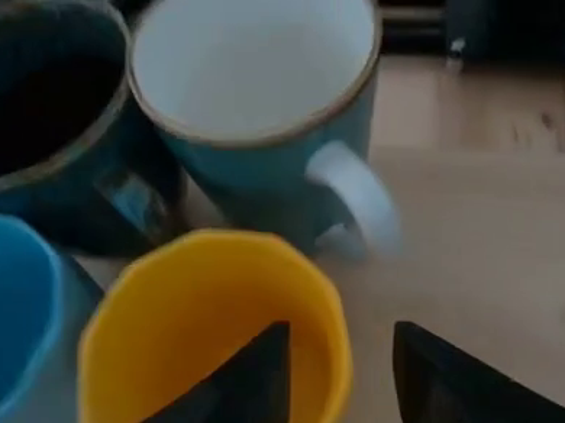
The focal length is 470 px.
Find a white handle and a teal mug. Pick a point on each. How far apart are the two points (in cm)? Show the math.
White handle: at (338, 168), depth ≈ 16.4 cm
Teal mug: at (251, 71), depth ≈ 16.0 cm
Offset across the image ≈ 4.4 cm
Depth offset = 16.4 - 16.0 = 0.4 cm
Total distance = sqrt(offset across the image^2 + depth offset^2) = sqrt(4.4^2 + 0.4^2) = 4.4 cm
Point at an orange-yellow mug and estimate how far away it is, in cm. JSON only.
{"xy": [225, 281], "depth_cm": 17.5}
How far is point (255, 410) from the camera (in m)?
0.07
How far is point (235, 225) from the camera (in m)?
0.22
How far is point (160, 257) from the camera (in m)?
0.16
